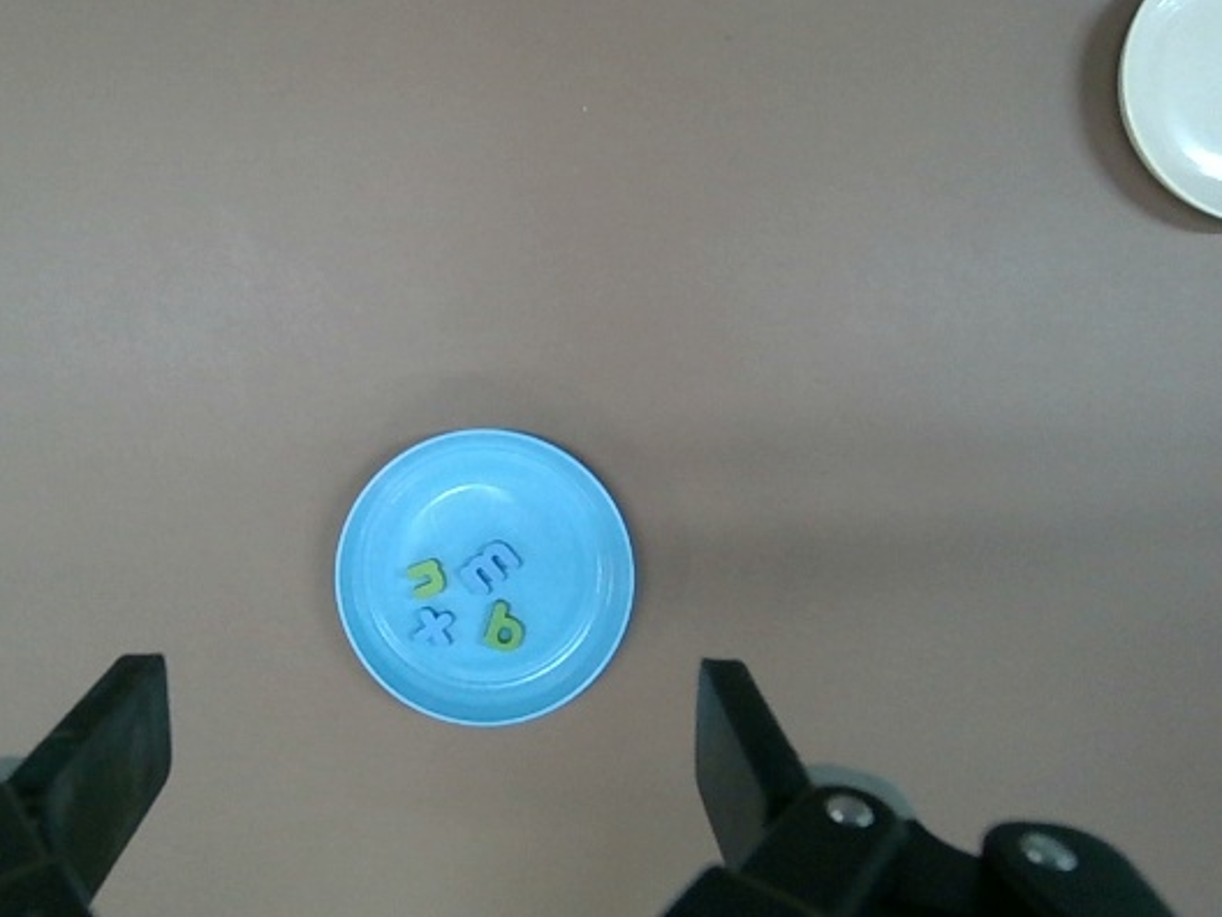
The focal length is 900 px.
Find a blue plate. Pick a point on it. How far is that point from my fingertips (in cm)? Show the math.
Where the fingertips would meet: pixel (432, 710), depth ≈ 16.4 cm
Blue plate: pixel (484, 547), depth ≈ 61.9 cm
Ahead = object depth - fingertip depth = 61.9 - 16.4 = 45.5 cm
Right of the fingertips ≈ 0.8 cm
Down from the fingertips ≈ 5.9 cm
Total distance = √(ahead² + right² + down²) = √(45.5² + 0.8² + 5.9²) = 45.9 cm
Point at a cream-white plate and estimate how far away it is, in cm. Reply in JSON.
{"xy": [1172, 47], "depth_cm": 61.3}
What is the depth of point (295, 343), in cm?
62.5
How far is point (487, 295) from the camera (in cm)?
62.4
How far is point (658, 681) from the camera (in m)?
0.623
